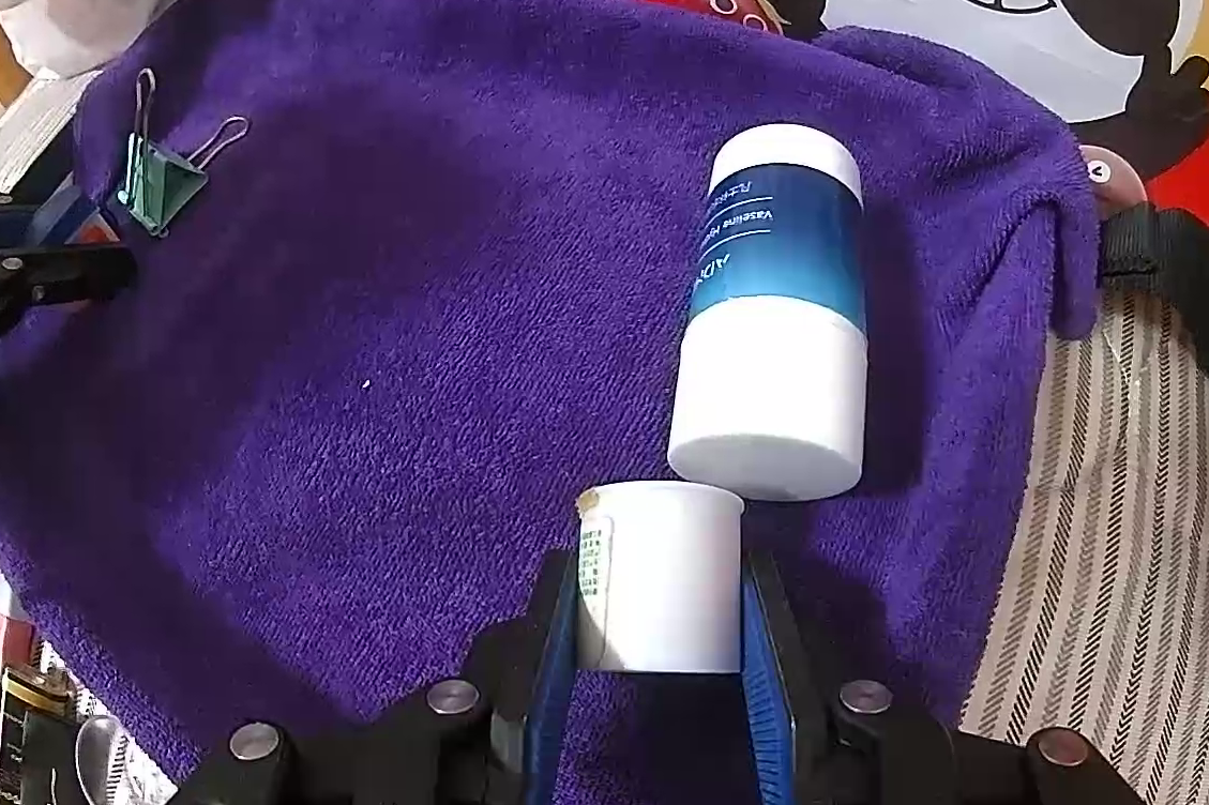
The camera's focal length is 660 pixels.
Q1. width of the white tube?
[A] 0.5cm
[B] 1.5cm
[C] 2.6cm
[D] 0.8cm
A1. C

Q2. Which is farther out, the white tube or the purple towel?
[A] the white tube
[B] the purple towel
A2. B

